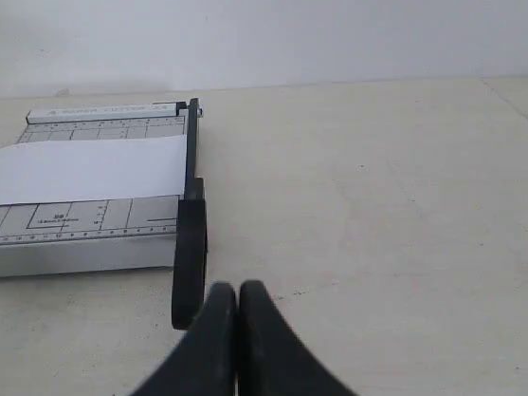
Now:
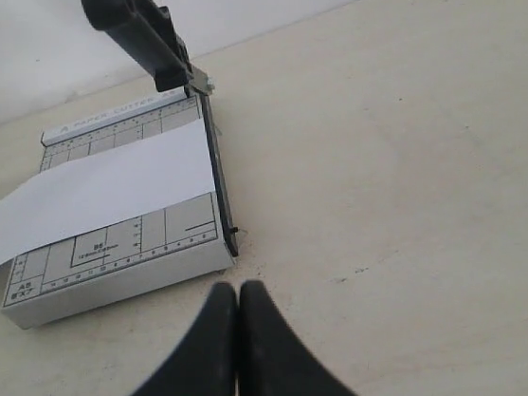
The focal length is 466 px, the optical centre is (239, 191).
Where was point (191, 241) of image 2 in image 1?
[151, 230]
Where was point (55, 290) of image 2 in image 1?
[5, 244]
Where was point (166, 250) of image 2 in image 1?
[125, 232]
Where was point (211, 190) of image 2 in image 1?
[180, 193]
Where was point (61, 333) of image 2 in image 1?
out of view
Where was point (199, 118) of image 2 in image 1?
[183, 134]
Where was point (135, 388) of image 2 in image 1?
[58, 354]
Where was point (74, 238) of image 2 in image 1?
[36, 205]
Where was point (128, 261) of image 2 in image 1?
[85, 235]
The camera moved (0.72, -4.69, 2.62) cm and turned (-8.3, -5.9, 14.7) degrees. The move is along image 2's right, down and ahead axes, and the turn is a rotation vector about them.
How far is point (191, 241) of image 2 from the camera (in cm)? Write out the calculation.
In image 1: (151, 230)
Lens distortion: small
With the camera's turn undone = (151, 230) rotated by (8.3, 5.9, -14.7) degrees = (204, 178)
Disparity in y = 178 - 241 = -63 px
Pixels from centre = 178 - 191 = -13 px
Depth = (focal length * move down - pixels from centre * move ahead) / disparity = (466 * (-4.69) - (-13) * 2.62) / (-63) = (-2185.54 - (-34.06)) / (-63) = -2151.48 / (-63) = 34.2 cm
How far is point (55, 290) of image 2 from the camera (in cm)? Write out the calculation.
In image 1: (5, 244)
Lens distortion: small
With the camera's turn undone = (5, 244) rotated by (8.3, 5.9, -14.7) degrees = (76, 225)
Disparity in y = 225 - 290 = -65 px
Pixels from centre = 225 - 191 = 34 px
Depth = (focal length * move down - pixels from centre * move ahead) / disparity = (466 * (-4.69) - 34 * 2.62) / (-65) = (-2185.54 - 89.08) / (-65) = -2274.62 / (-65) = 35.0 cm
